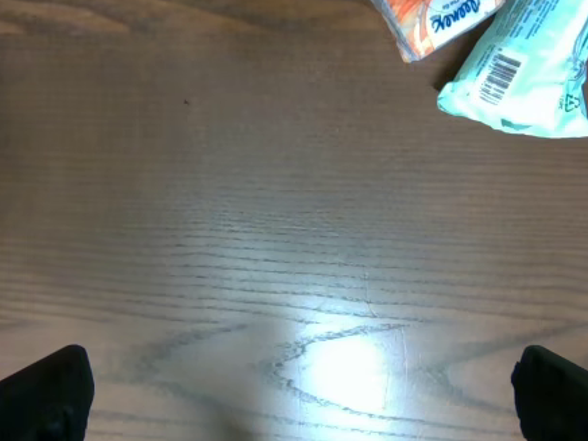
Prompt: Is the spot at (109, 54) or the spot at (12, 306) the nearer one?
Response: the spot at (109, 54)

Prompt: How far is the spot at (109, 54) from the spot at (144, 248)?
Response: 11.7 cm

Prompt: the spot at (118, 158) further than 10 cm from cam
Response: yes

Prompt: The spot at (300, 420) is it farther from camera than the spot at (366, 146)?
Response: yes

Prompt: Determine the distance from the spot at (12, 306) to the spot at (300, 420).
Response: 21.0 cm

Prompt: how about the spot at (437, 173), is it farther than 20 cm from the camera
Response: yes

